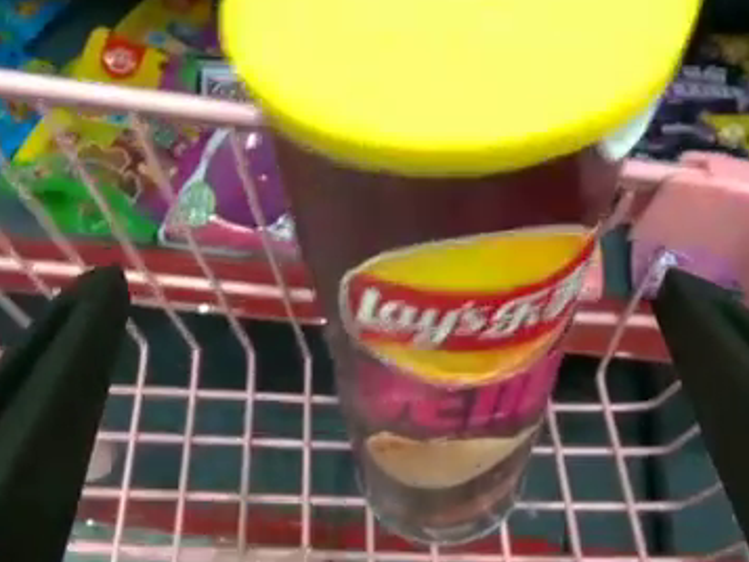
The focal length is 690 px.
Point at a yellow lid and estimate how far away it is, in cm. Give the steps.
Location: (445, 53)
Edges: (227, 53), (680, 53)
Apparent size = 680 - 227 = 453 px
Real size: about 5.9 cm
Distance from the camera = focal length * real size / apparent size = 690 * 5.9 / 453 = 9.0 cm
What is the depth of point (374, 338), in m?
0.129
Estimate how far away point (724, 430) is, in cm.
10.2
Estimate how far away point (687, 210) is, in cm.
19.4
